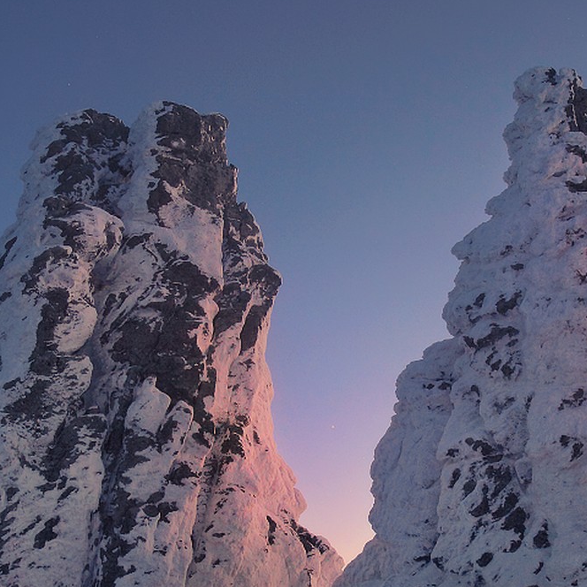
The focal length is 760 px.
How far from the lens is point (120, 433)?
23.0m

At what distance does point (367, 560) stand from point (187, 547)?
579 centimetres

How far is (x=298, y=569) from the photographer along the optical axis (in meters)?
25.1

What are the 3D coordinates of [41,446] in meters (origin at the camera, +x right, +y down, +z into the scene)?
(-6.88, 4.25, 21.33)

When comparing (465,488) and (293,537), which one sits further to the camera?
(293,537)

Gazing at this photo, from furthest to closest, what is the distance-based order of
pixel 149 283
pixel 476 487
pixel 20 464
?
pixel 149 283 → pixel 20 464 → pixel 476 487

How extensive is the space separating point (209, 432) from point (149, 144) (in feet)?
34.8

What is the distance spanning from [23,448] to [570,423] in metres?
14.3

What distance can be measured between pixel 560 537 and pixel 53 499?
13331mm

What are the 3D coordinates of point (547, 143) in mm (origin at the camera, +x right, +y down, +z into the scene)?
(7062, -4154, 20816)

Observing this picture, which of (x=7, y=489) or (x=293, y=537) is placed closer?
(x=7, y=489)

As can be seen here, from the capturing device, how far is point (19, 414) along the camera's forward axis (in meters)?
21.4

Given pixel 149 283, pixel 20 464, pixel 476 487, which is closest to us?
pixel 476 487

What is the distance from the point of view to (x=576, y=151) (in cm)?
2065

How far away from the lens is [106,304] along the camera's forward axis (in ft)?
81.2

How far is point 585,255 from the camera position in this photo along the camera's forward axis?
18.4 metres

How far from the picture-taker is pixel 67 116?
28.5 metres

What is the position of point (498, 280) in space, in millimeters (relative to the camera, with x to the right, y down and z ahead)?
(5400, -340, 19629)

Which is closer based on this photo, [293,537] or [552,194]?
[552,194]

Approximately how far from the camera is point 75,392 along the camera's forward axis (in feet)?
73.2

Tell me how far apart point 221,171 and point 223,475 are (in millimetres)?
11426

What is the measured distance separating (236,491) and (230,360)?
460cm

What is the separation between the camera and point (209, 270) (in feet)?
85.6
